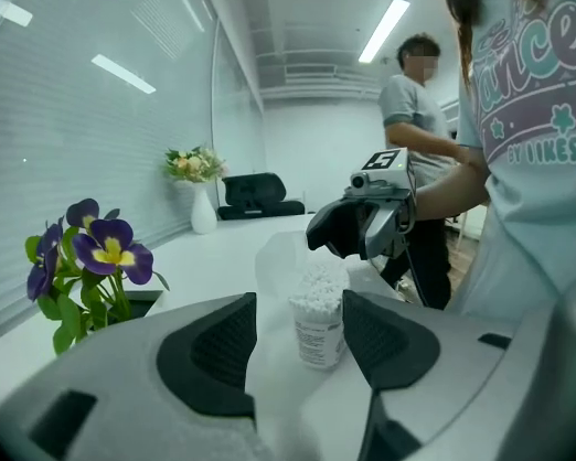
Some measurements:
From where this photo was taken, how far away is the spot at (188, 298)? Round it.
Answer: 0.24 m.
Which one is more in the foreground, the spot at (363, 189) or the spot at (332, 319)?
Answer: The spot at (332, 319).
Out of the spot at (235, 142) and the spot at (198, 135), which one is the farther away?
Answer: The spot at (235, 142).
